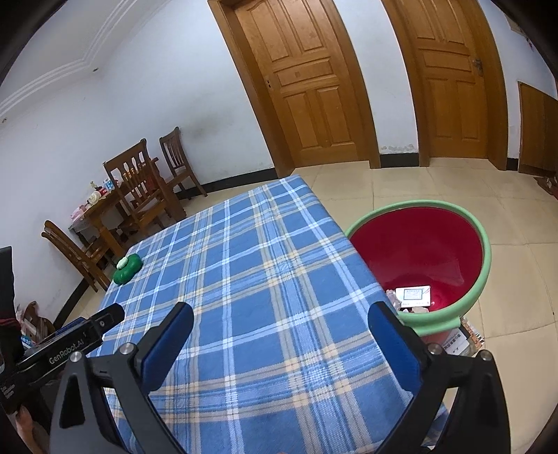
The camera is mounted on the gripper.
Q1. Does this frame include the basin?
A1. Yes.

